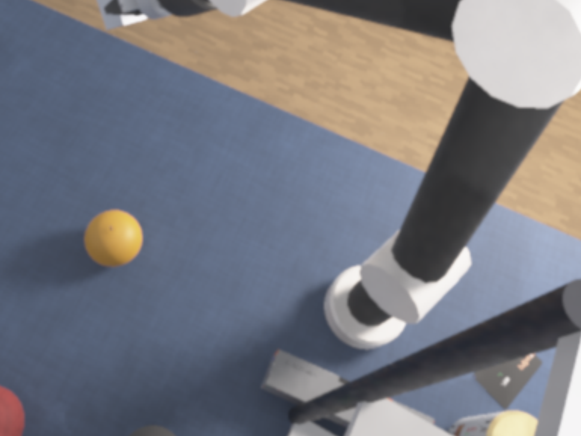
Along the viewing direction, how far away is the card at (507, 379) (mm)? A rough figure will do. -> It's 802 mm away.
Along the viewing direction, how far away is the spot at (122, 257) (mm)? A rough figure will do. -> It's 717 mm away.
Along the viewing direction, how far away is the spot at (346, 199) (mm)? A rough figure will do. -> It's 854 mm away.
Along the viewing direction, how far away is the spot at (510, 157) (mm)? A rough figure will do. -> It's 411 mm away.
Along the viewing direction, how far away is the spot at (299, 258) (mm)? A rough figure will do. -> It's 809 mm away.
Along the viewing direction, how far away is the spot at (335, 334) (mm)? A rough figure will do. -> It's 776 mm away.
